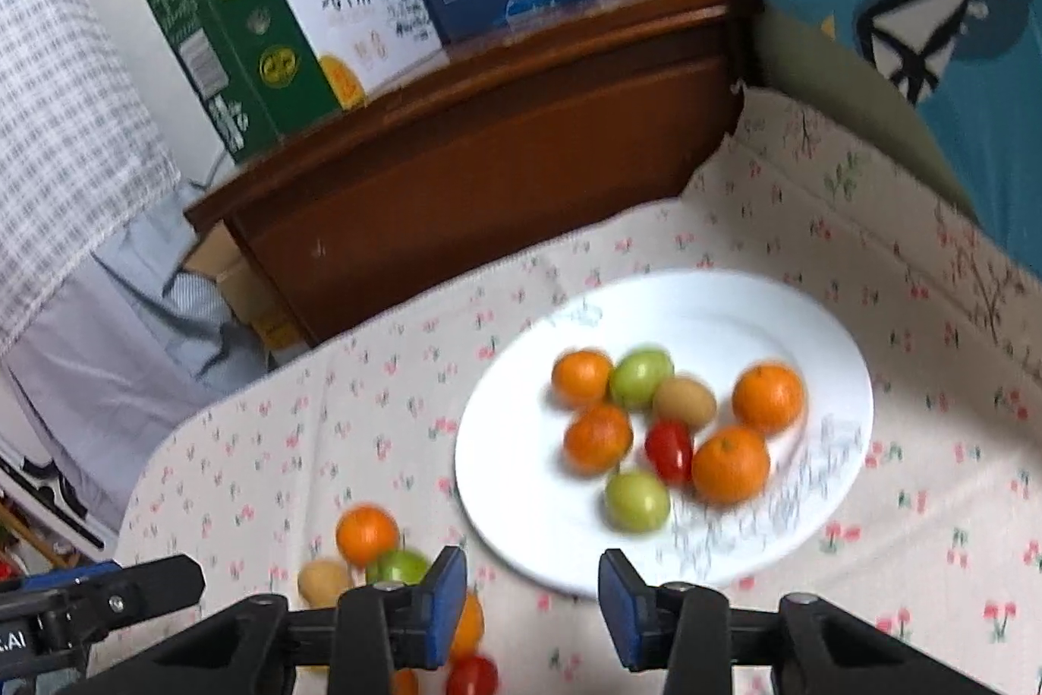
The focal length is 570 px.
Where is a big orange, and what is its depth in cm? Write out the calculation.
Location: (731, 467)
Edges: (718, 430), (742, 501)
Size in the image = sqrt((742 - 718)^2 + (501 - 430)^2) = 75 px
Physical size: about 2.9 cm
Depth = focal length * physical size / size in the image = 570 * 2.9 / 75 = 22.0 cm
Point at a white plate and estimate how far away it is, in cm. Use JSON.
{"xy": [718, 323], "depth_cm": 29.5}
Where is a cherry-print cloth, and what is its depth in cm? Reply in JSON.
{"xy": [988, 529], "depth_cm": 16.3}
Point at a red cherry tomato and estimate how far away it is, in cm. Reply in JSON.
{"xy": [473, 676], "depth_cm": 19.7}
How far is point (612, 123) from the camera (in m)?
0.378
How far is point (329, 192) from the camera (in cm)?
41.1
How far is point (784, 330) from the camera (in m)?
0.268
